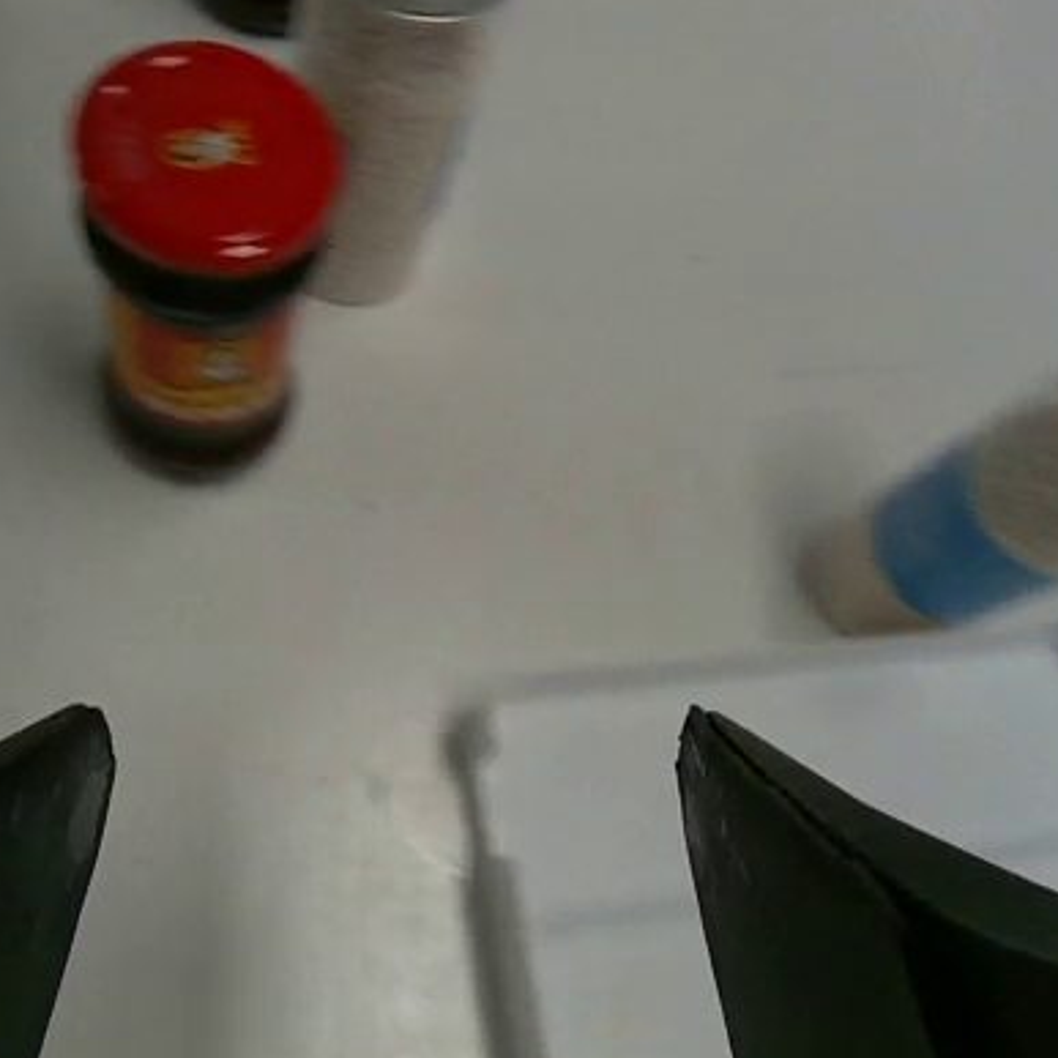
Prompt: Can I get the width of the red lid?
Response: Approx. 6.2 cm

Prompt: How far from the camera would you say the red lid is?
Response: Approx. 25.3 cm

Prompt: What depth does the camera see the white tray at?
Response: Approx. 40.2 cm

